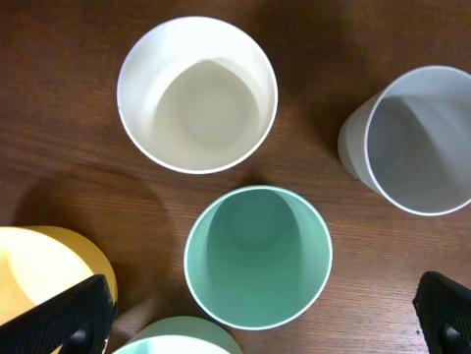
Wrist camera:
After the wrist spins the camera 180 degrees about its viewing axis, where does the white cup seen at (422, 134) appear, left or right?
Left.
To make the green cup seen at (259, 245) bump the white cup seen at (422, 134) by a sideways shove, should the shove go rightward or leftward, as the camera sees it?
Rightward.
